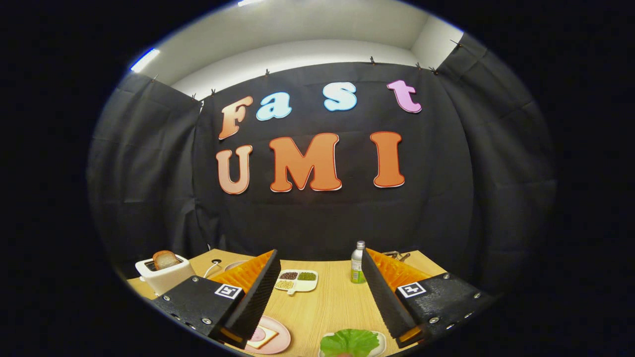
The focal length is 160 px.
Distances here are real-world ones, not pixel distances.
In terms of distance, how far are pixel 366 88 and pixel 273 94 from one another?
0.59 metres

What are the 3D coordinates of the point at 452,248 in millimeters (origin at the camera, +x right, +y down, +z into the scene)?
(725, 406, 616)

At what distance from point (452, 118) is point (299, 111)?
94.8 centimetres

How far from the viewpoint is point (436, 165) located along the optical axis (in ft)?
2.27

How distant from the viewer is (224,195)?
35.44 inches

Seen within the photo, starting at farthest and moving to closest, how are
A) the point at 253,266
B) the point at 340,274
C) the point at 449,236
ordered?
1. the point at 449,236
2. the point at 340,274
3. the point at 253,266

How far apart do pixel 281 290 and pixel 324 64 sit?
57.56 inches

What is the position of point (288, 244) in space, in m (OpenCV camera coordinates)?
(-0.178, 0.361, 0.795)

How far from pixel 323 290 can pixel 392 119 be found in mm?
932

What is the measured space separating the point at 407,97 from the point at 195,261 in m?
1.57

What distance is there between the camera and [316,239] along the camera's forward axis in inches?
30.23

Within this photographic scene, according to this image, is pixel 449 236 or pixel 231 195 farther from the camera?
pixel 231 195

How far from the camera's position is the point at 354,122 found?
777mm

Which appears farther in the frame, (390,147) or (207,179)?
(207,179)

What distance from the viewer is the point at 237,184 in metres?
0.88

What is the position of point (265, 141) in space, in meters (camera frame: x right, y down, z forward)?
(-0.320, -0.283, 0.856)

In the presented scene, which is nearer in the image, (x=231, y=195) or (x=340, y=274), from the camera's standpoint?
(x=340, y=274)

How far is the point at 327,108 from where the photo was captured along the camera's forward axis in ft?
2.67

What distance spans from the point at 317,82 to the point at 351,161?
65.8 centimetres

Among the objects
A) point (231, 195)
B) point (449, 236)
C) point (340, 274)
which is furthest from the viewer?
point (231, 195)

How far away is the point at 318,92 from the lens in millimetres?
833

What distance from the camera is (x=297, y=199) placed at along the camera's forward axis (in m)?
0.80

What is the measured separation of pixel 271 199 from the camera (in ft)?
2.71
